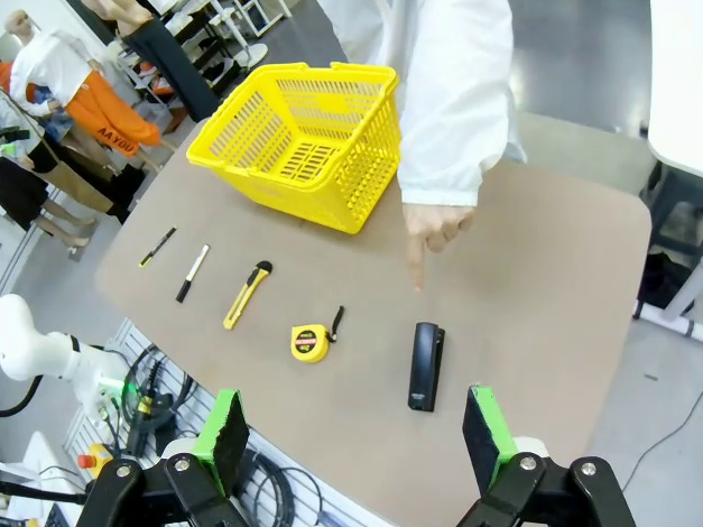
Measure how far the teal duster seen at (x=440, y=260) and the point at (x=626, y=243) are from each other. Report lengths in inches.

Not found.

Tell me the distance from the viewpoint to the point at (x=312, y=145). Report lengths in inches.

33.9

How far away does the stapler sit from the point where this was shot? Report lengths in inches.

20.1

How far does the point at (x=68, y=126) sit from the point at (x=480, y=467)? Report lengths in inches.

120.2

